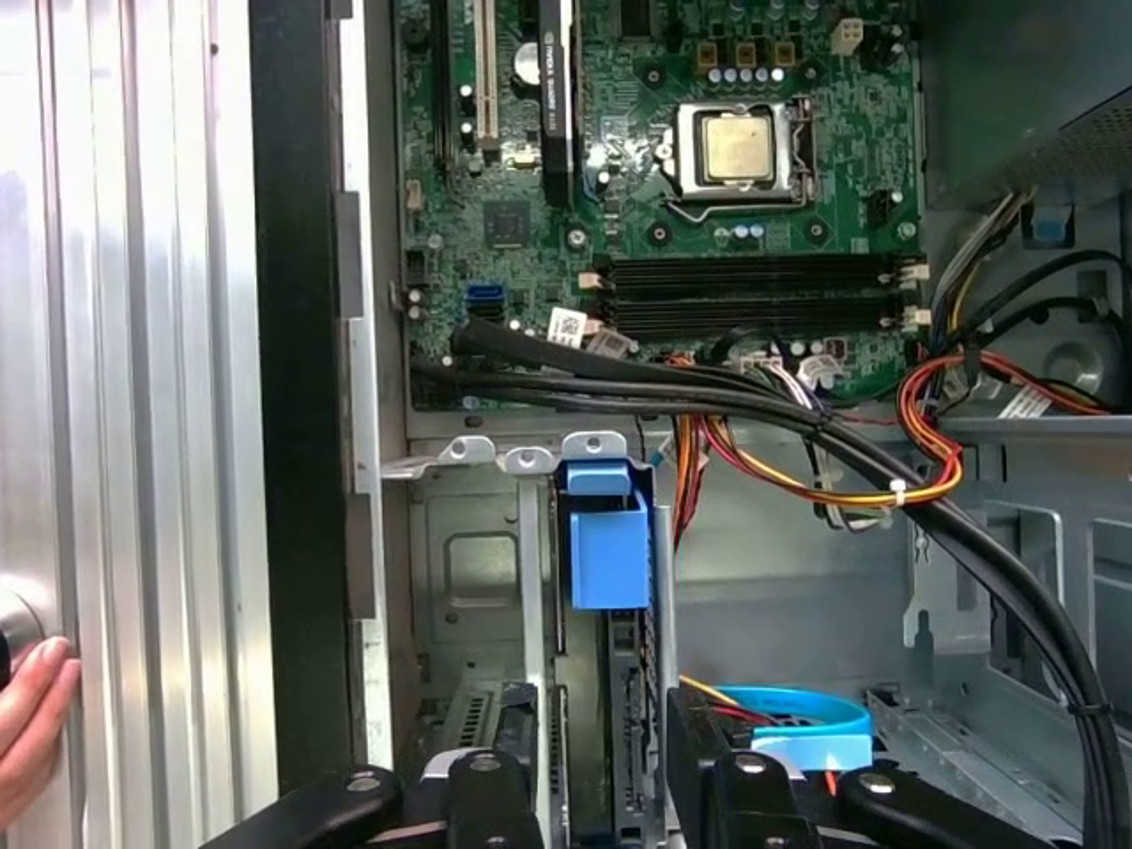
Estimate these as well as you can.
the blue bracket @ x=611, y=540 is the destination; in depth from the camera, the motherboard @ x=646, y=177 goes closer
Considering only the image's vertical axis, the way the motherboard @ x=646, y=177 lies from the blue bracket @ x=611, y=540 is up.
